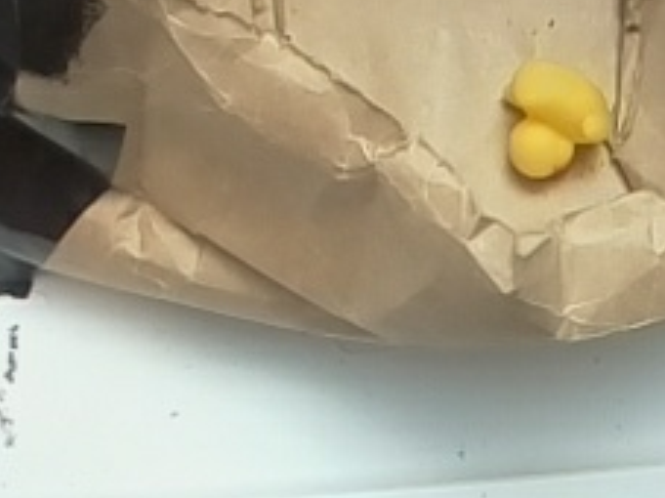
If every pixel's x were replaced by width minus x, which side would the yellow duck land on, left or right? left
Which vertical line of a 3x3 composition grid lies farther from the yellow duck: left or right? left
